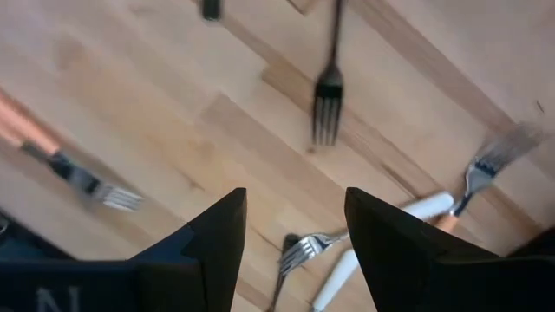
(1) Tell me the horizontal and vertical moves to align the end effector with the white handle at column 434, row 204. Measure in centimeters. A rough figure will do. Return JSON. Positive means right and down.
Solution: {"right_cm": 13, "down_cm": 7}
(2) Alignment to the utensil at column 328, row 92, two components please: lateral and vertical. Measure in centimeters. A rough figure will do. Return JSON. Count right and down as positive.
Solution: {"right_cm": 3, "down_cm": -2}
(3) How far does the hand need to go straight ahead to be even with the utensil at column 328, row 92 in centimeters? A rough figure will do. Return JSON.
Solution: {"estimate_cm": 13}
(4) How much further along its pointing direction must the tool tip go to reach the level of the white handle at column 434, row 204 in centimeters? A rough figure will do. Return JSON.
Solution: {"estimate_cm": 12}
